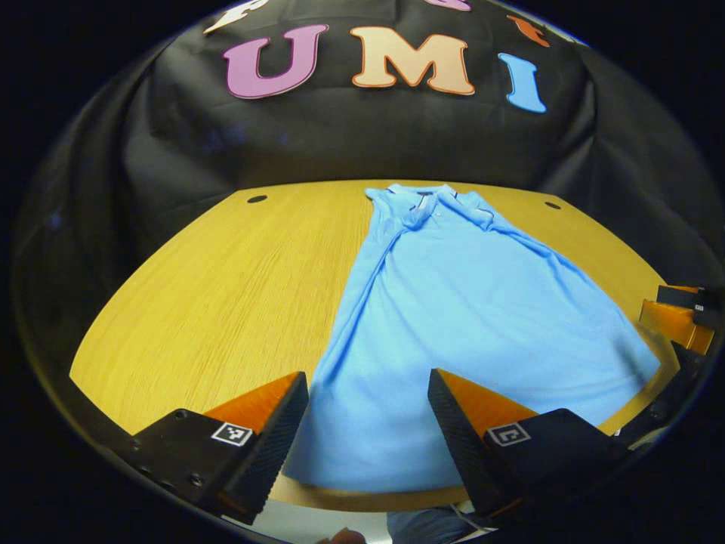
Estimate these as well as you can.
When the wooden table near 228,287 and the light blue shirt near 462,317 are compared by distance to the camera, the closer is the light blue shirt.
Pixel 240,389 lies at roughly 16 centimetres from the camera.
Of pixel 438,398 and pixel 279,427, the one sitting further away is pixel 438,398.
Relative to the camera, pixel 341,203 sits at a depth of 48 centimetres.
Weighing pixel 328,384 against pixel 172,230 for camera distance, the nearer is pixel 328,384.
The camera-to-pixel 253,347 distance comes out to 20 centimetres.
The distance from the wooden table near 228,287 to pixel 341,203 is 30 centimetres.
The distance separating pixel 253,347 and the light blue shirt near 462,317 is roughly 20 centimetres.
